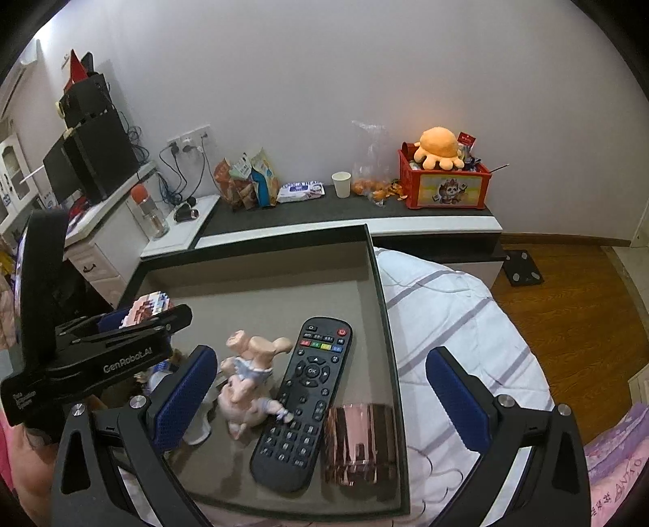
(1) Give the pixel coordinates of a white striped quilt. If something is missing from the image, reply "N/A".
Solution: (454, 308)
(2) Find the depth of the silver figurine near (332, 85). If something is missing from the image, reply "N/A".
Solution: N/A
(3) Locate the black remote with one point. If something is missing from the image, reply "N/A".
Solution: (304, 401)
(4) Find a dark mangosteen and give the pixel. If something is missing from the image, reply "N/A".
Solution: N/A
